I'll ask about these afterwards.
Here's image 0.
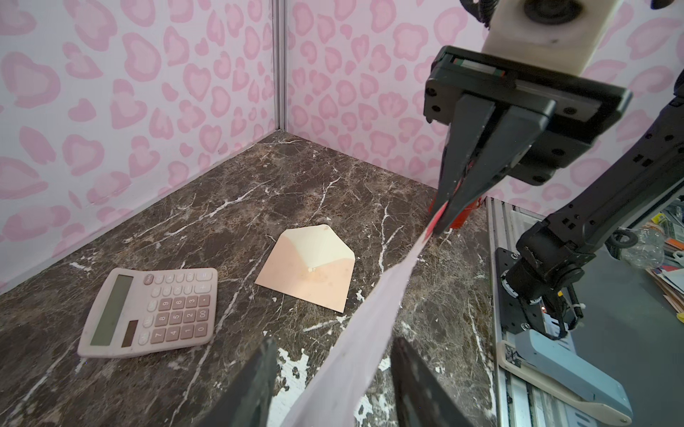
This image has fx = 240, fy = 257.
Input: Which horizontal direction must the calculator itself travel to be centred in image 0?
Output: right
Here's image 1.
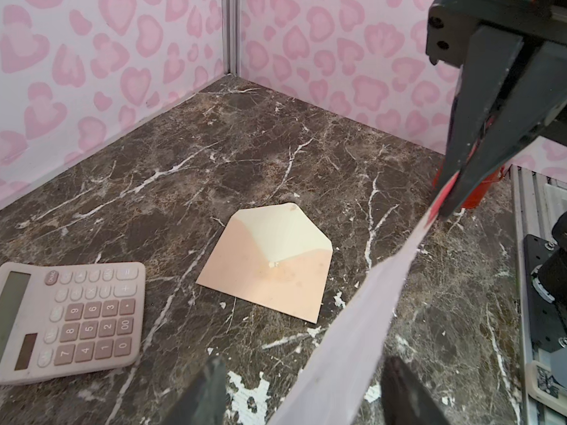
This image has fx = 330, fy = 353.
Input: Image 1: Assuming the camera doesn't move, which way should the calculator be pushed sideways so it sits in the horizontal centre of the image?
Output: right
